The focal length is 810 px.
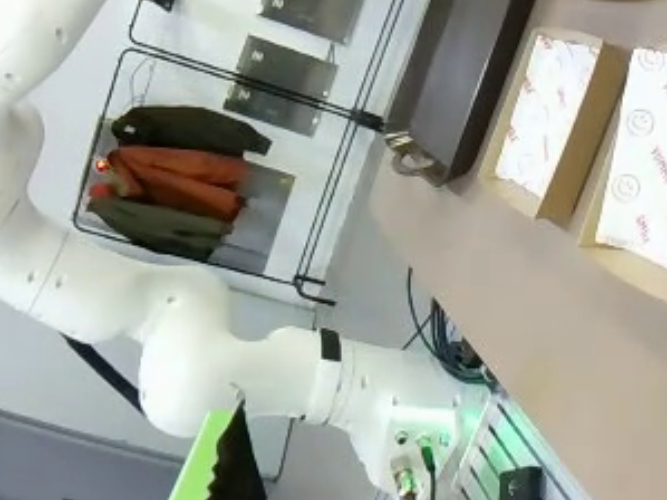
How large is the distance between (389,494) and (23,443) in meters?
4.00

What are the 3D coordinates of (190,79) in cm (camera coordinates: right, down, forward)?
(-76.2, -87.9, 414.4)

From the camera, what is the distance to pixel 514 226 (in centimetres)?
67.7

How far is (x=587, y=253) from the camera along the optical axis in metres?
0.51

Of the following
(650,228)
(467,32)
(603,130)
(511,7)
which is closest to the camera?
(650,228)

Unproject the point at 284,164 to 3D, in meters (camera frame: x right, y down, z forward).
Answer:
(-0.267, -0.454, 4.302)

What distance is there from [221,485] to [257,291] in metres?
4.36

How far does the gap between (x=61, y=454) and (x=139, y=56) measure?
7.489ft

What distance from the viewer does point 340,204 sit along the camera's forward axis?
4.39 metres

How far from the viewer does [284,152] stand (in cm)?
428.7

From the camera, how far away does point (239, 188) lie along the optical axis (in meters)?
4.24

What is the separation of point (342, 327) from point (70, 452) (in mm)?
1815

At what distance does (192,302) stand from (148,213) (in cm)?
337.0

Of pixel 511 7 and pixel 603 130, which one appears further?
pixel 511 7

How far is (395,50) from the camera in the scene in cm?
421.6

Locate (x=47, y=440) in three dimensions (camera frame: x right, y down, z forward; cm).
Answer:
(-167.5, 110.7, 443.8)

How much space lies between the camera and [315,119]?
4.26 meters

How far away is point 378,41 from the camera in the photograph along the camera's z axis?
419.4 cm

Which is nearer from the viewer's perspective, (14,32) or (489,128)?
(14,32)

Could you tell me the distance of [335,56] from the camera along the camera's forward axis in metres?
4.18

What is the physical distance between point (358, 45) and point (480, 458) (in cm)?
353.5

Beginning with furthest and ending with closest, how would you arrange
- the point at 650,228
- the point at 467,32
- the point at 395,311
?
1. the point at 395,311
2. the point at 467,32
3. the point at 650,228

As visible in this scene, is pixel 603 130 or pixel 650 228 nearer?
pixel 650 228
